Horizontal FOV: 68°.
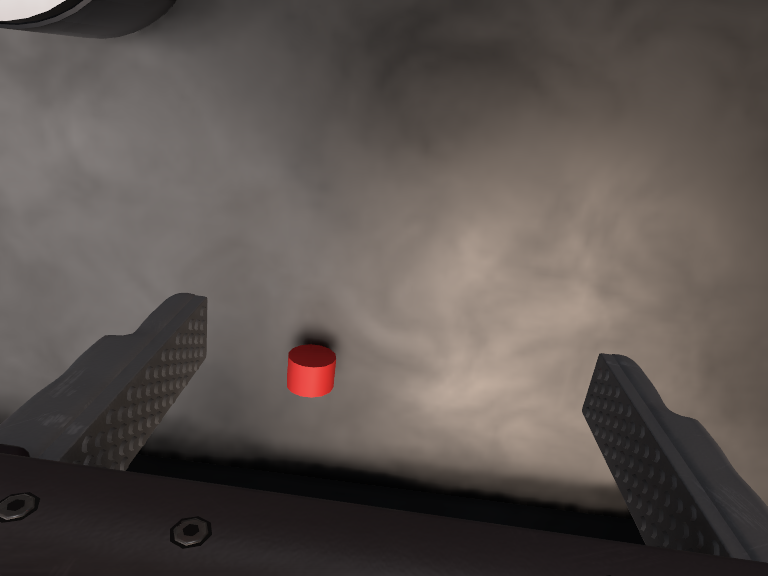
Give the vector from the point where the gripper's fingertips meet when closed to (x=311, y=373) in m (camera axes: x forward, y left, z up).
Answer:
(0.132, 0.042, -0.025)

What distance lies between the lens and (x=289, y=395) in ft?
1.08

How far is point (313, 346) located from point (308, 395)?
1.14 inches

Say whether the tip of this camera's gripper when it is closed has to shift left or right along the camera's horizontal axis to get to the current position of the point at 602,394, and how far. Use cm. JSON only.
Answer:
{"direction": "right", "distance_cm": 5.5}

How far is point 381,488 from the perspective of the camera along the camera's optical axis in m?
0.34

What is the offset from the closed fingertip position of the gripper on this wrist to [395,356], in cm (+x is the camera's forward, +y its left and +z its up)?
(15.4, -0.2, -1.9)

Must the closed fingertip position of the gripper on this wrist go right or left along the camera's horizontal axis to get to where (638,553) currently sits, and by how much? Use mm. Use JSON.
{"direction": "right", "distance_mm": 28}

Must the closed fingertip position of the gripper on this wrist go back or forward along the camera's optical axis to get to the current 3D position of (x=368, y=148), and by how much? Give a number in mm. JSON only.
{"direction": "forward", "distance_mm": 115}

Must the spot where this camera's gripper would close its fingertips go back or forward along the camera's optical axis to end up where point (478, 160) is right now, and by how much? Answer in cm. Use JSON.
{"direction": "forward", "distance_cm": 11.4}

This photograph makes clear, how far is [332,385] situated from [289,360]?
0.03 meters

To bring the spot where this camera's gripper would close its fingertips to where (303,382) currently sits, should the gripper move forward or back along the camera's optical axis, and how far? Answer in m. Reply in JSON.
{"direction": "forward", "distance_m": 0.134}

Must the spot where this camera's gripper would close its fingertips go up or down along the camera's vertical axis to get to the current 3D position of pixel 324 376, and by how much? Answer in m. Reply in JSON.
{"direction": "down", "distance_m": 0.027}

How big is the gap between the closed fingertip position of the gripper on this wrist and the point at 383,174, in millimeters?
141

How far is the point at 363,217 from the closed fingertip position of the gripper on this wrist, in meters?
0.14

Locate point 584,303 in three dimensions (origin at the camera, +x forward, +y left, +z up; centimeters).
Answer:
(30.0, -10.6, -0.8)

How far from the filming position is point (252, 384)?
1.077ft

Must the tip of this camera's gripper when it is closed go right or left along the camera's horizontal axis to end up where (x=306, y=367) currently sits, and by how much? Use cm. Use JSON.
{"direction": "left", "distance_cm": 4.4}

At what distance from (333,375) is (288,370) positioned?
0.080 feet

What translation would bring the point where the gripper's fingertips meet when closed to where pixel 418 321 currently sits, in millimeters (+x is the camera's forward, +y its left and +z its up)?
(146, -15, 1)

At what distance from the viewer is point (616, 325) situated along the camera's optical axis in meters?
0.30
